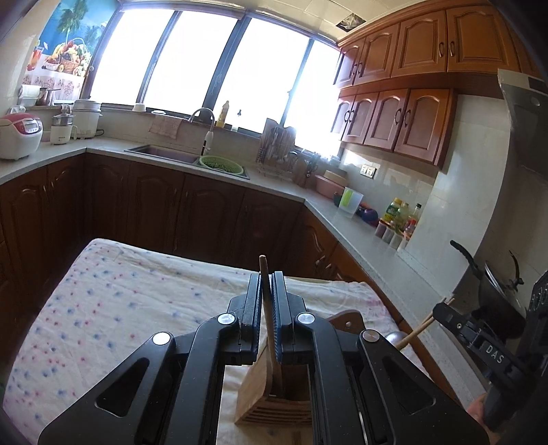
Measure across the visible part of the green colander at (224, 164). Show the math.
Real size ≈ 29.8 cm
Opposite edges: (199, 159), (243, 169)
Size in pixels = √((243 - 199)² + (169 - 159)²) = 45 px
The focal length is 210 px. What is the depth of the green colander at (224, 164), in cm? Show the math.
Depth = focal length × real size / size in pixels = 210 × 29.8 / 45 = 139.1 cm
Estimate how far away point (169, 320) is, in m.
0.30
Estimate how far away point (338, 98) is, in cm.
157.5
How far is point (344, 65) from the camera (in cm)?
131.0
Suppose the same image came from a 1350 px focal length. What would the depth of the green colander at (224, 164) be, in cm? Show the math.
Depth = focal length × real size / size in pixels = 1350 × 29.8 / 45 = 894.0 cm
